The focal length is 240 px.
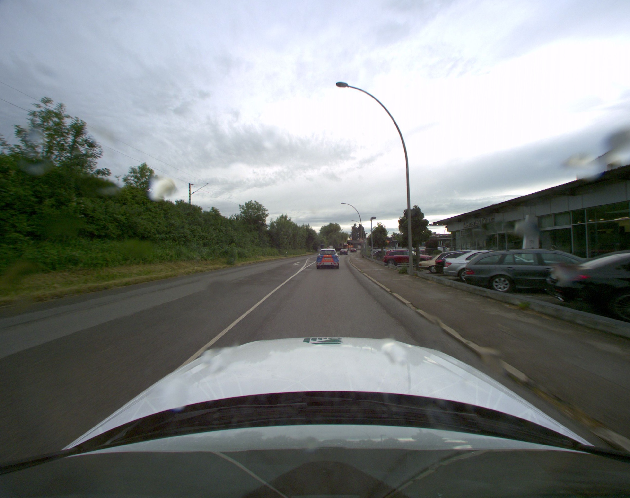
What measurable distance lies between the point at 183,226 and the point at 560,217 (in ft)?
95.7

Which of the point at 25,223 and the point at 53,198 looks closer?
the point at 25,223

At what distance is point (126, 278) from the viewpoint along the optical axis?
10933 millimetres

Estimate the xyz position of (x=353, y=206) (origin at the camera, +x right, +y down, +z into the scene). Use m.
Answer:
(6.24, -7.40, 43.45)

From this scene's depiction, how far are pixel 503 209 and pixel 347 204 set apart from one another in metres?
25.3

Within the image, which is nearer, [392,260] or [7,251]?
[7,251]

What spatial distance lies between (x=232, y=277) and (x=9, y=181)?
347 inches

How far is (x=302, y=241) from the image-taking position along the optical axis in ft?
215

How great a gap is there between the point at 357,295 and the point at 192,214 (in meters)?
20.5

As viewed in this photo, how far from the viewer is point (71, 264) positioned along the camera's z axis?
9.70 metres

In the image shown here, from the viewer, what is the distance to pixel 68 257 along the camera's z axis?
983 centimetres

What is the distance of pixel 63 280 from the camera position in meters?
8.97

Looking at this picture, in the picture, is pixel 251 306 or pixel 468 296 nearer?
pixel 251 306

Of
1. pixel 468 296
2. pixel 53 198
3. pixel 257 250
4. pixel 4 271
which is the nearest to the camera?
pixel 468 296

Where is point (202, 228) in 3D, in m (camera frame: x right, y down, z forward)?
(-11.15, -1.80, 22.43)

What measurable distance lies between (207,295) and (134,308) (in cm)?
199

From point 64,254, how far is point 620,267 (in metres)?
17.3

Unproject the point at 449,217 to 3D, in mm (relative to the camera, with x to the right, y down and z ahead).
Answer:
(16587, -3798, 29996)

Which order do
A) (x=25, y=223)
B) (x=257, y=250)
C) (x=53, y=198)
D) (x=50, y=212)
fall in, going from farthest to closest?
(x=257, y=250), (x=53, y=198), (x=50, y=212), (x=25, y=223)

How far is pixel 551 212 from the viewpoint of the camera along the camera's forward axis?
17424mm

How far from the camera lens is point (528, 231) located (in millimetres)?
18871

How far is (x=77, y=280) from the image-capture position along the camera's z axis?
368 inches

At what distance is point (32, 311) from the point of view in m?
5.83
